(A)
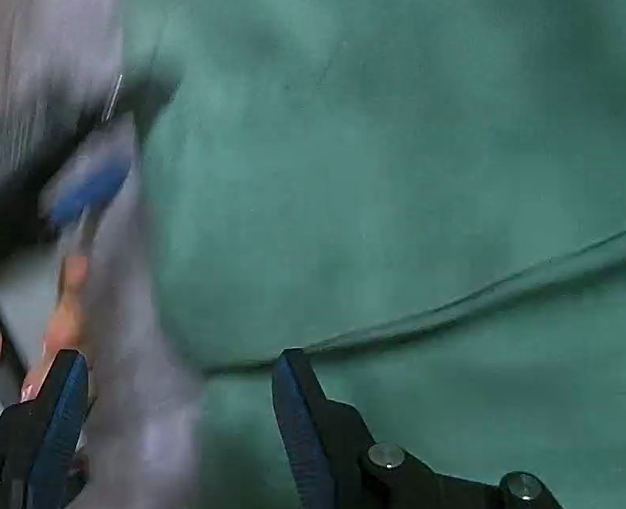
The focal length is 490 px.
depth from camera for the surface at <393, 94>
I'd estimate 0.14m.

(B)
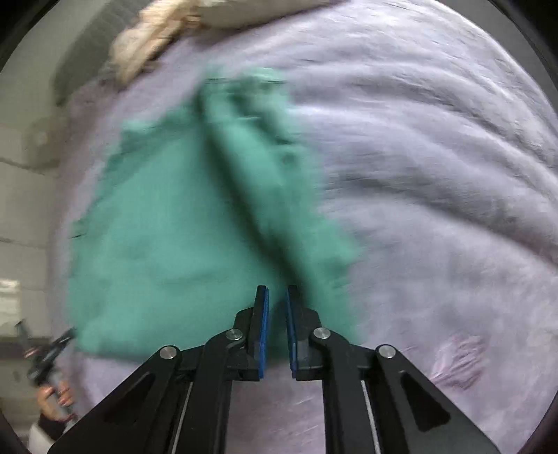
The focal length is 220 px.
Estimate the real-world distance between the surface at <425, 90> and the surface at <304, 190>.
Looks like 0.17m.

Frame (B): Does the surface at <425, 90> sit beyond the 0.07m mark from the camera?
yes

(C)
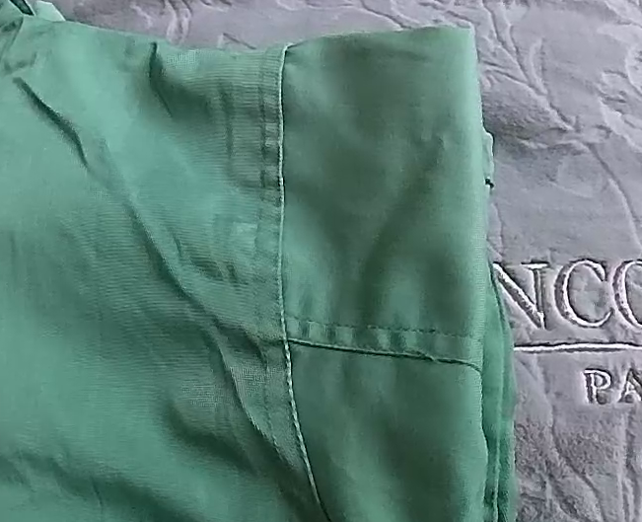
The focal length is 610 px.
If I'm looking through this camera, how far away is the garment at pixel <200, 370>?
The garment at pixel <200, 370> sits about 0.18m away.

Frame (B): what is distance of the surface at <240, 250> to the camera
Around 0.14m.

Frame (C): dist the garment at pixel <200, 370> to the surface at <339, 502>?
I'd say 0.06m.

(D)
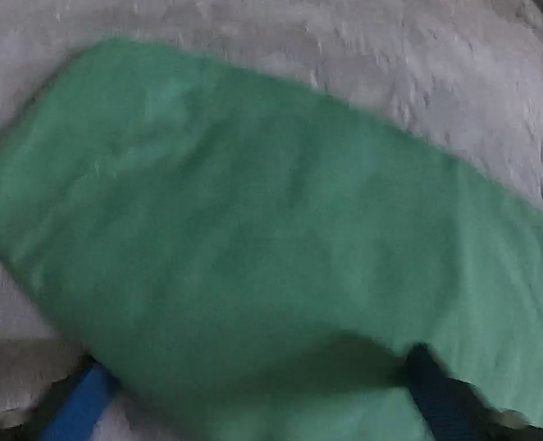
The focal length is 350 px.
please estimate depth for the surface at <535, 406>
0.10m from the camera.

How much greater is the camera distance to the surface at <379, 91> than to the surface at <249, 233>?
Approximately 0.05m.

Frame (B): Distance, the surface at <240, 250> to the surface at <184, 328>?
Around 0.07m.

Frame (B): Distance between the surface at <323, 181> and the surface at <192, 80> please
approx 0.30m

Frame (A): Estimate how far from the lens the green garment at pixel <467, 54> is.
Estimated at 0.12m.

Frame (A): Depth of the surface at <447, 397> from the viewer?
0.14m, roughly.

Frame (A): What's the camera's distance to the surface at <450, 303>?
It's about 0.13m away.

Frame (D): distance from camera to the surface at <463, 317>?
Its depth is about 0.12m.

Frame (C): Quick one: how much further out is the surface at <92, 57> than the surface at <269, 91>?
0.03m behind.

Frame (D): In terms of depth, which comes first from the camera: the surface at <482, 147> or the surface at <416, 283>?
The surface at <416, 283> is in front.

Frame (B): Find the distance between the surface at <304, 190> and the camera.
The camera is 0.15m from the surface at <304, 190>.

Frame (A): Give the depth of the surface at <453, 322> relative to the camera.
Somewhere near 0.13m.

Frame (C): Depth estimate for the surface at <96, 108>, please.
It's about 0.22m away.

